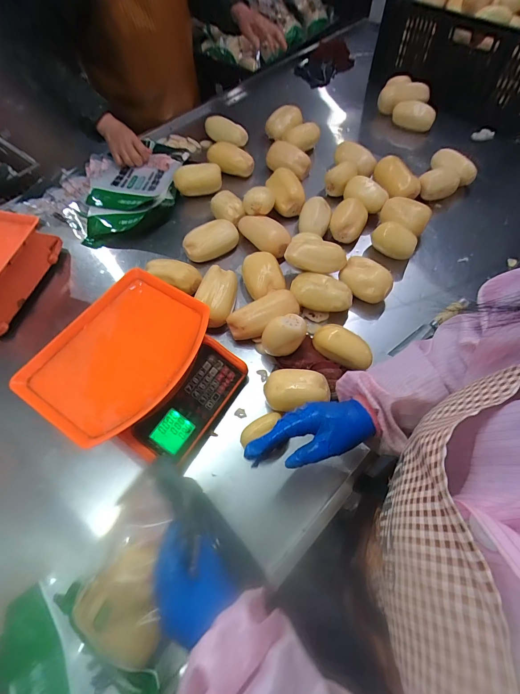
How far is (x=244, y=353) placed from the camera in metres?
0.68

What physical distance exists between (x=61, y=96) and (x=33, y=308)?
0.54m

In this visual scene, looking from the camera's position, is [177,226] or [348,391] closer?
[348,391]

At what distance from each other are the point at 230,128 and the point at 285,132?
156mm

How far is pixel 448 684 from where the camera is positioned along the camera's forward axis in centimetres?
17.9

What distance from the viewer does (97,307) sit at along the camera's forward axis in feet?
1.87

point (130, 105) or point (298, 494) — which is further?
point (130, 105)

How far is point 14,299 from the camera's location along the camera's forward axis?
25.73 inches

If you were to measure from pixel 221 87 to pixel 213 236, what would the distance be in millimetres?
815

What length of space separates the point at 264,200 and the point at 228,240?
0.410 ft

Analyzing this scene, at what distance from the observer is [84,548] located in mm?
1121

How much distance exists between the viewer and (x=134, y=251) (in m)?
0.80

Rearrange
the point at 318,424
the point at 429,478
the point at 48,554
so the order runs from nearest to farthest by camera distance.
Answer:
the point at 429,478
the point at 318,424
the point at 48,554

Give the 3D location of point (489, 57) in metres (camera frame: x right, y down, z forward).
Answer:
(0.611, -0.771, 0.845)

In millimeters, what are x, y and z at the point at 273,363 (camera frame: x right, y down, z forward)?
(26, 32, 634)

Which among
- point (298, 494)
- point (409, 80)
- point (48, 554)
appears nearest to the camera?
point (298, 494)

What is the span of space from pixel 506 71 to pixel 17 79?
1.29 metres

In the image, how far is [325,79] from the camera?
40.47 inches

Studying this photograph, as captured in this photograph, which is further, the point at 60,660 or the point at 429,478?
the point at 60,660

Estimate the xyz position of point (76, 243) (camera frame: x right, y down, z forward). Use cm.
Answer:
(-45.3, -25.5, 78.5)

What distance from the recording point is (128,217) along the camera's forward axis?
77.7 cm

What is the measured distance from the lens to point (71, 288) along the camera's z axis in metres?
0.73

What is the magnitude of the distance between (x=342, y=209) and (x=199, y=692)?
0.84 m
